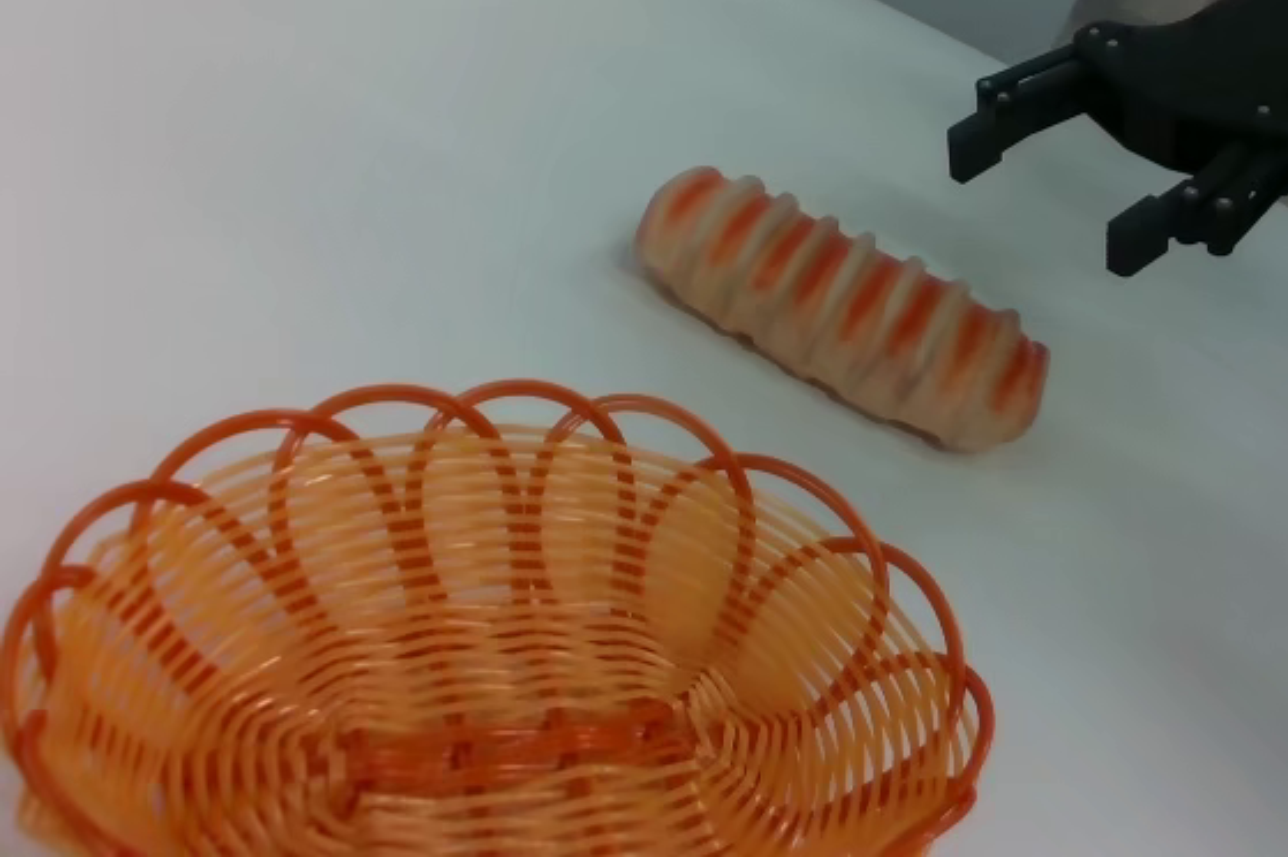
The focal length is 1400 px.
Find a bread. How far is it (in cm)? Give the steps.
Pixel: (842, 307)
Endpoints: (648, 210), (1036, 414)
Size in the image = √((1036 - 648)² + (414 - 210)²) = 438 px
True size ≈ 13.8 cm
Depth = focal length × true size / size in the image = 1400 × 13.8 / 438 = 44.1 cm
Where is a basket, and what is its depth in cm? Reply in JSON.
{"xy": [915, 680], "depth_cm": 30.9}
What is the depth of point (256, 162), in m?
0.441
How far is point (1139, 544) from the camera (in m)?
0.439
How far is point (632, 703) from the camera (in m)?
0.303
